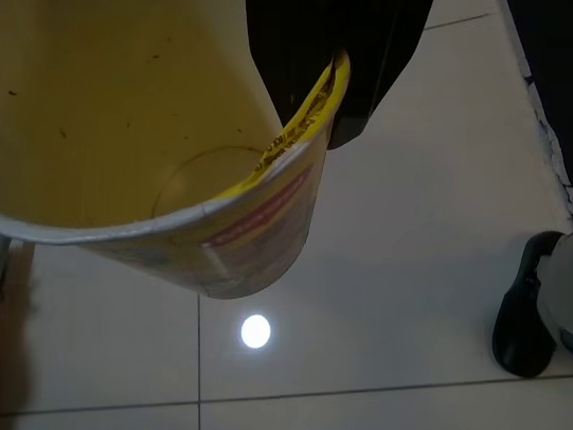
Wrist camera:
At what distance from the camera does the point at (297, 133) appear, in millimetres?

61 mm

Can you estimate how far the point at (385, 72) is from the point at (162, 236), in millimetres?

45 mm

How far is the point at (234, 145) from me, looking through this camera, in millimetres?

159 mm

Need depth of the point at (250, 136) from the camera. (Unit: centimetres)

15.4 cm

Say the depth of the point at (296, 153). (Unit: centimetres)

6.0 cm

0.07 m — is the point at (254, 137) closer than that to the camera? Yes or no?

no

